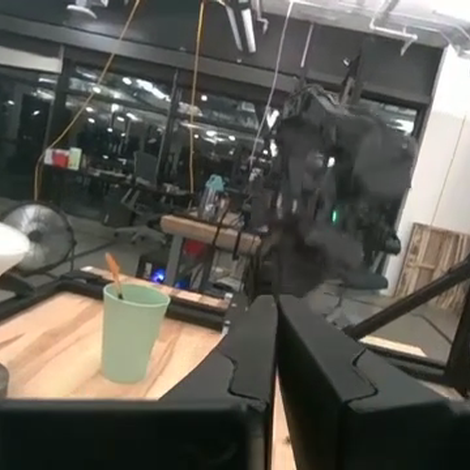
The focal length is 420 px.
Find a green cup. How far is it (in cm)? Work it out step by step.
Position in the image: (133, 315)
Edge pixels: (134, 383), (137, 285)
Size in the image = sqrt((137 - 134)**2 + (383 - 285)**2) = 98 px
Actual size ~ 12.2 cm
Distance from the camera = focal length * actual size / size in the image = 420 * 12.2 / 98 = 52.3 cm
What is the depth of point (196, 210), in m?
2.291
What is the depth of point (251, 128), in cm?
441.7
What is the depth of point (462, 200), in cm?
442.8
